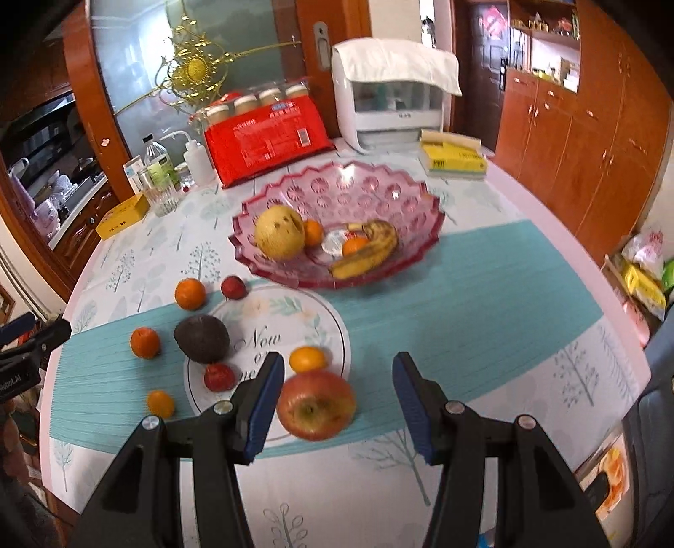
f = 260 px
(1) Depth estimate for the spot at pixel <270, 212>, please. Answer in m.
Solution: 0.289 metres
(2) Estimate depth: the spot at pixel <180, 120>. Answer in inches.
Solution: 21.1 inches
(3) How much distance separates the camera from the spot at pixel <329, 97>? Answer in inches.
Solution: 22.5 inches
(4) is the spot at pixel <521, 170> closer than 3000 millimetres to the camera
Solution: Yes
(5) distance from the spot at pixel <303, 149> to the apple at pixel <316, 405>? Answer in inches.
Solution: 22.2 inches
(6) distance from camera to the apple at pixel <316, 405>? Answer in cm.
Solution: 18.3 centimetres
